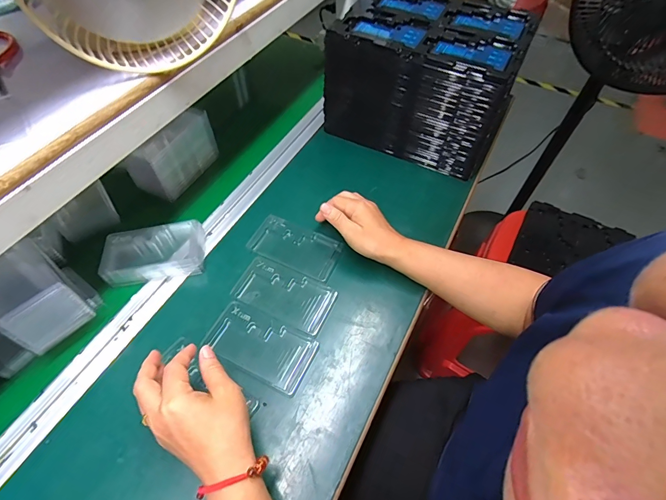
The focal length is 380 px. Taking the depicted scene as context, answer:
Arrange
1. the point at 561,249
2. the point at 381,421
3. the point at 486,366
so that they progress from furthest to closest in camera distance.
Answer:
the point at 486,366, the point at 561,249, the point at 381,421

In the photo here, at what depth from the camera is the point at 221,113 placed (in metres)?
1.049

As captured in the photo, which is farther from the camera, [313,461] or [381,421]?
[381,421]

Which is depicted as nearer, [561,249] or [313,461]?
[313,461]

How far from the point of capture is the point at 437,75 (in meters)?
0.525

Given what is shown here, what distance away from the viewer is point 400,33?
1.848 ft

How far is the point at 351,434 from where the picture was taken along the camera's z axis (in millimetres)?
410

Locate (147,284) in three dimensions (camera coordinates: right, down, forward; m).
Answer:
(-0.252, 0.048, 0.513)

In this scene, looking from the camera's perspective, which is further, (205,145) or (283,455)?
(205,145)

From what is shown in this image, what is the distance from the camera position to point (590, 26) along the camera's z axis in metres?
0.668

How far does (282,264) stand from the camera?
527 mm

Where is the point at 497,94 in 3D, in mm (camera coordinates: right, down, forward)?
(221, -209, 507)

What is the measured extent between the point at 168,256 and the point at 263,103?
65.5cm

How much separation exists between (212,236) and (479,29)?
50.6 cm

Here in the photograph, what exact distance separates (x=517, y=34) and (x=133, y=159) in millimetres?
590

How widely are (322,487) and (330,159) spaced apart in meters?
0.493

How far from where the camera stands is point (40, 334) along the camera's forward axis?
0.419 meters

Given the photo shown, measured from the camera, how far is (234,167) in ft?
3.691

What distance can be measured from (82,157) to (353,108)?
0.408m

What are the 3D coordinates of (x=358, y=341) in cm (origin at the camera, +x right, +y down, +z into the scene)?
(3.1, 11.4, 47.2)

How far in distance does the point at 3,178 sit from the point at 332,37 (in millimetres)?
448

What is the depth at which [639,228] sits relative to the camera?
1684 millimetres

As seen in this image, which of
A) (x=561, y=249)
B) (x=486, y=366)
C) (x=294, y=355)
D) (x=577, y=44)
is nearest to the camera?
(x=294, y=355)
